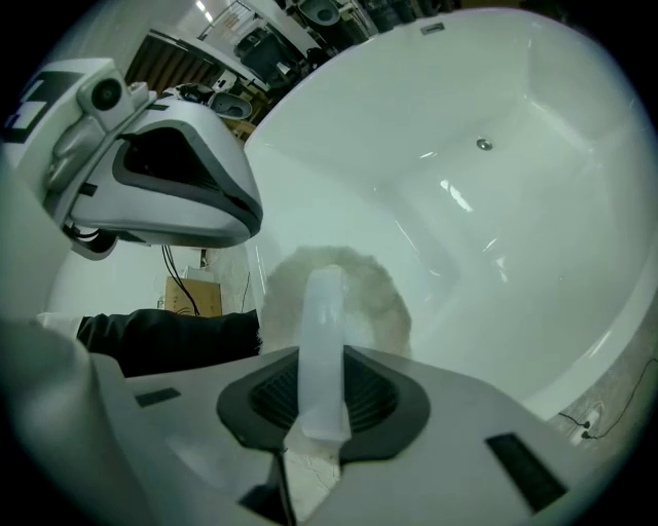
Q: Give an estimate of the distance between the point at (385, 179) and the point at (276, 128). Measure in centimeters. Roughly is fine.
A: 42 cm.
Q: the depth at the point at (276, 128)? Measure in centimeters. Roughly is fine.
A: 35 cm.
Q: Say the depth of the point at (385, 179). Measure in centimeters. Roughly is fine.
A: 53 cm.
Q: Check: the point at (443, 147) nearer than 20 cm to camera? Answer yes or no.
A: No.
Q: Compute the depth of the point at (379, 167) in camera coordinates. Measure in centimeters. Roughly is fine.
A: 50 cm.
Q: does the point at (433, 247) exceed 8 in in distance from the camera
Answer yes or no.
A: Yes.
